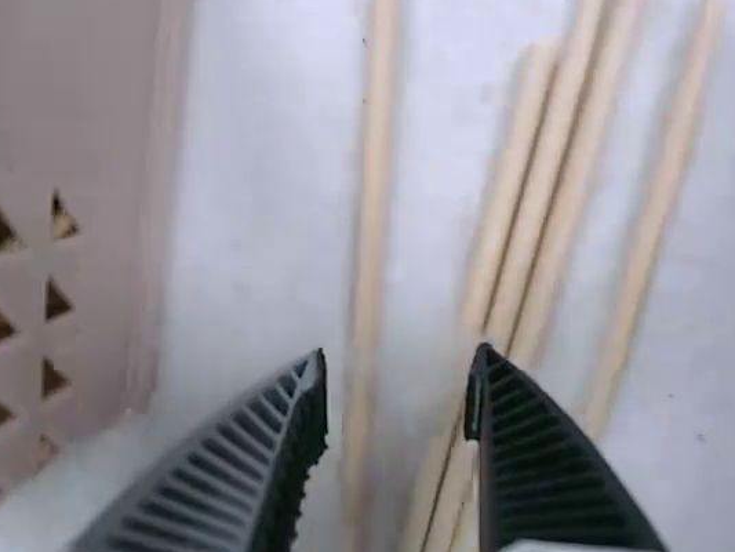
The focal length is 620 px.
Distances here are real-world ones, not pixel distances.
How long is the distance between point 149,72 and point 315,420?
84mm

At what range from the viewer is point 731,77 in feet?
0.421

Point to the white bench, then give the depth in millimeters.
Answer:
[268, 94], 148 millimeters

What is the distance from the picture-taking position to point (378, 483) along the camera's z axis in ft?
0.522

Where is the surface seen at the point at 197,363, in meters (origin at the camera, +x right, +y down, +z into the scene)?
(-0.045, 0.023, 0.164)

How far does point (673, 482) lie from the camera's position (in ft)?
0.470

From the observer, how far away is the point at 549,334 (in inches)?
5.67

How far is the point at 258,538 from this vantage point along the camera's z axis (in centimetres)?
8.5

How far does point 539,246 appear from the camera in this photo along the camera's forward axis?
0.466 feet

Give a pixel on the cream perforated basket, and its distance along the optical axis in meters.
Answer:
(33,204), 0.111 meters

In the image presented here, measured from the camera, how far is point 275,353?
0.159 meters

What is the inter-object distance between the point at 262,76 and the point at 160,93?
2.4cm

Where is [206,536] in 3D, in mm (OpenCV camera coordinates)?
(-21, 35, 84)

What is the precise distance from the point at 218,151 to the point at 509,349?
0.085 meters

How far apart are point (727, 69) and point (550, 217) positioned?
46 mm

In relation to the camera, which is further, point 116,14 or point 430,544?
point 430,544

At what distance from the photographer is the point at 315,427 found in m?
0.122

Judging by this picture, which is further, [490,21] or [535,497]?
[490,21]
